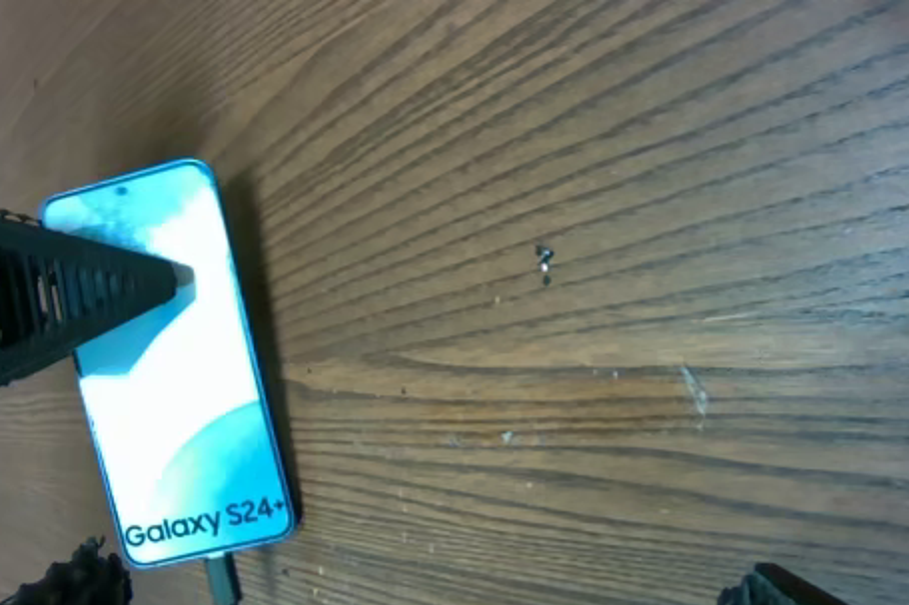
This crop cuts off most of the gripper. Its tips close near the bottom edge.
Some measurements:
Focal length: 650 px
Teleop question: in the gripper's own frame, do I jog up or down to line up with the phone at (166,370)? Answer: It's down in the gripper's frame.
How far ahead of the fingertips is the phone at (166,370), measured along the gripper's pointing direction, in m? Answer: Approx. 0.165 metres.
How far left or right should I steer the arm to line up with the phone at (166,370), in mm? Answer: 114 millimetres to the left, approximately.
